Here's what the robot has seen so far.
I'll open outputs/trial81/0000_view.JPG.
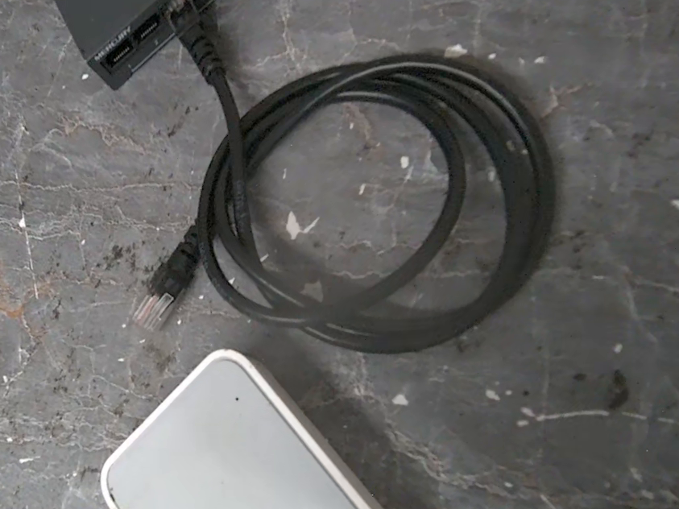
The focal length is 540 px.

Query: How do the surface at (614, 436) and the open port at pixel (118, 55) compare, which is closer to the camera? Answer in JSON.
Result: {"answer": "surface at (614, 436)"}
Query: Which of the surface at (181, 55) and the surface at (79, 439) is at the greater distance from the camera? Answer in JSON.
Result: {"answer": "surface at (181, 55)"}
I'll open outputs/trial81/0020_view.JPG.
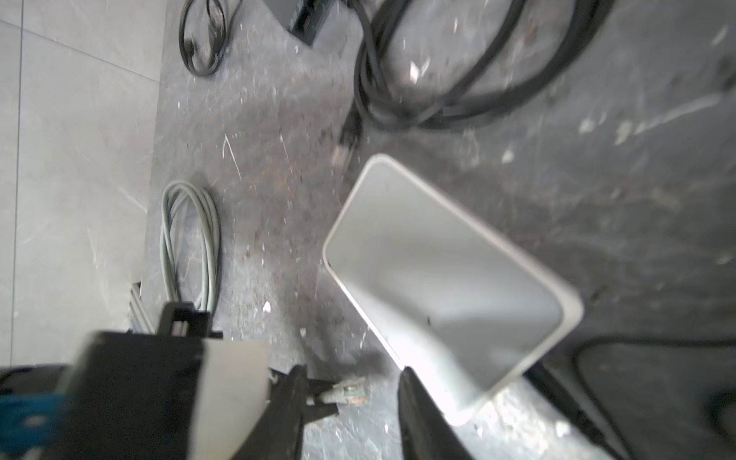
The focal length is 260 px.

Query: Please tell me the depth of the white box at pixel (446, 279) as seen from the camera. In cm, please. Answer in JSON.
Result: {"answer_cm": 10.7}
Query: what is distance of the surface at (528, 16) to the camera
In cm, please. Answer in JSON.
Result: {"answer_cm": 10.9}
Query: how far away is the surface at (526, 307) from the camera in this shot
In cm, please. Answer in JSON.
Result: {"answer_cm": 8.9}
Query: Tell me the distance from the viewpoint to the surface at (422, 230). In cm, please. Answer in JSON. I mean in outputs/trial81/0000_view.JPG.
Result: {"answer_cm": 20.0}
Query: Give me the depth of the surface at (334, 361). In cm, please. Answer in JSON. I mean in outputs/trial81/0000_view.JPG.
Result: {"answer_cm": 19.1}
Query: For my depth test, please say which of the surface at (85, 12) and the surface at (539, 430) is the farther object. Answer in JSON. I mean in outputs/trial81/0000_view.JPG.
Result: {"answer": "surface at (85, 12)"}
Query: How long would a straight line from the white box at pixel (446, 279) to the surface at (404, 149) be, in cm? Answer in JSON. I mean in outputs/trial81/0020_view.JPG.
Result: {"answer_cm": 7.4}
